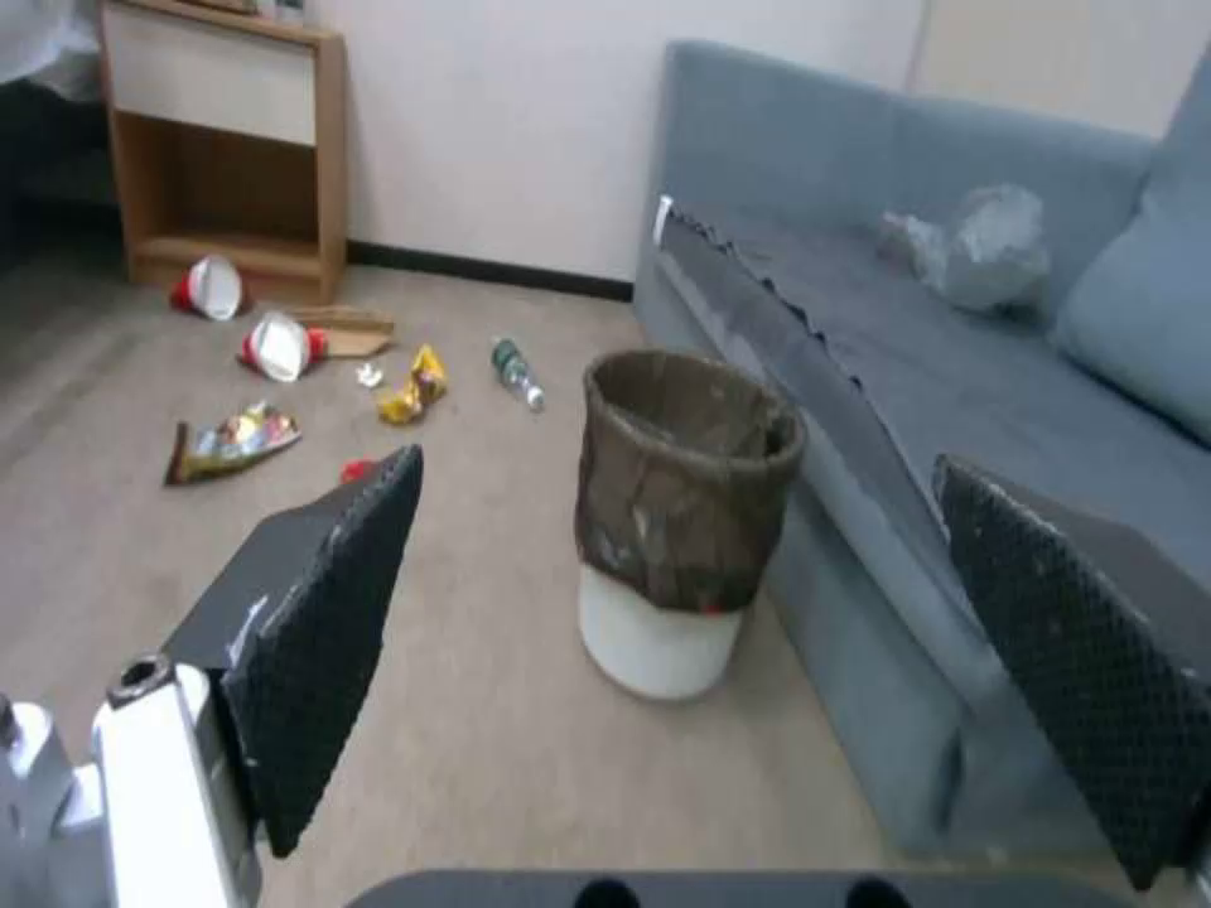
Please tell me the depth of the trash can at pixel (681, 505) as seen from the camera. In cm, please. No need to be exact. 61 cm
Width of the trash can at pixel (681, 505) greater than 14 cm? yes
